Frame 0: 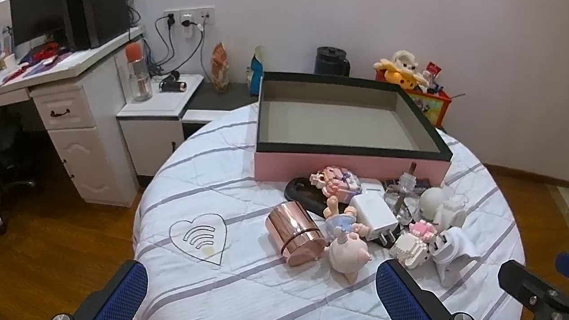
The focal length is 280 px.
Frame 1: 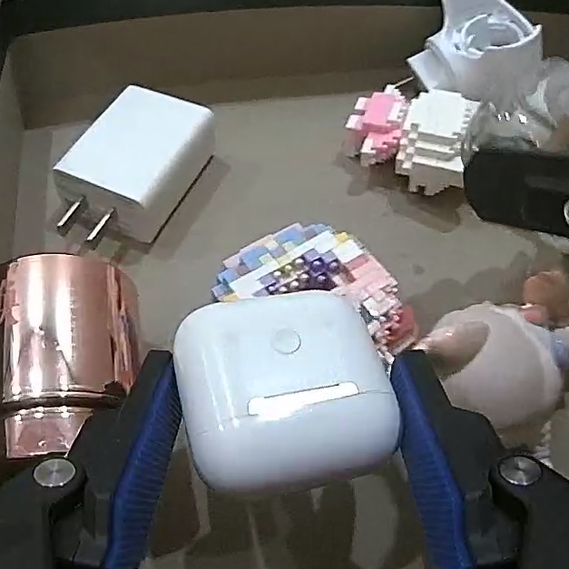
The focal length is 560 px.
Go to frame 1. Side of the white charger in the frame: left.
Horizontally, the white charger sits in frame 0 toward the right.
